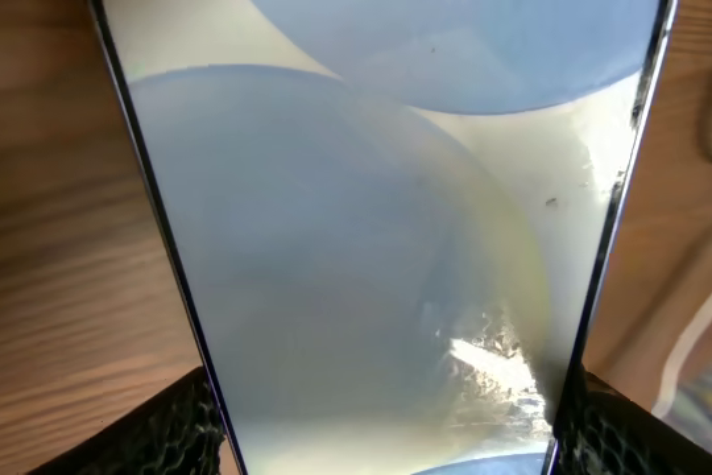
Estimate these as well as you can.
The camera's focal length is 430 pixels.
Give the two-axis move, ignoring depth, that centers the gripper on the phone at <388, 143>.

Left: 0.0 in; up: 2.2 in.

